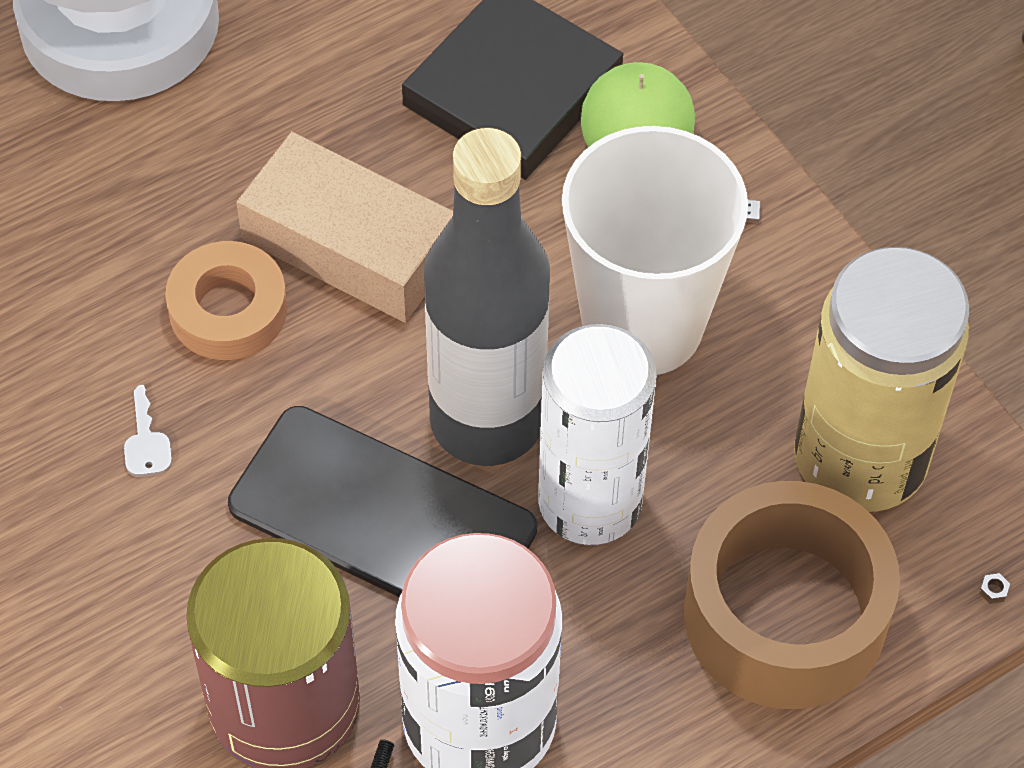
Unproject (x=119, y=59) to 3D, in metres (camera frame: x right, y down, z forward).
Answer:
(-0.216, -0.178, 1.405)

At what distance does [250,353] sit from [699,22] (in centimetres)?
125.0

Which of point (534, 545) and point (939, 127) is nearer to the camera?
point (534, 545)

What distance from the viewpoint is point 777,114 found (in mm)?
2451

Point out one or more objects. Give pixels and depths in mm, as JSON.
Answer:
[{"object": "can", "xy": [595, 433], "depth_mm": 1191}, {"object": "nut", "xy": [995, 581], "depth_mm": 1282}]

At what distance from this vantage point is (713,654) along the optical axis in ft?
4.062

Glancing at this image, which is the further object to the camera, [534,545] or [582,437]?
[534,545]

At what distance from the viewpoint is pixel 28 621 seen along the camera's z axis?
1.270 metres

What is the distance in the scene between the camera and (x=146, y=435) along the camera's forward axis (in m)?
1.321

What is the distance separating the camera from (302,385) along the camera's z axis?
134.1 cm

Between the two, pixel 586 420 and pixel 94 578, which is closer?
pixel 586 420

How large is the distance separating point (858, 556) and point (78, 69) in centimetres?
50.7

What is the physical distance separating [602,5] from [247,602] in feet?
1.575

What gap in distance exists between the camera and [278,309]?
1342 mm

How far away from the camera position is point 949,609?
4.191ft

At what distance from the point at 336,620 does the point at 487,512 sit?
0.164 m

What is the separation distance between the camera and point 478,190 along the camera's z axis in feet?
3.712

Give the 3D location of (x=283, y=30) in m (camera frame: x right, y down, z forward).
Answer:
(-0.131, -0.202, 1.461)
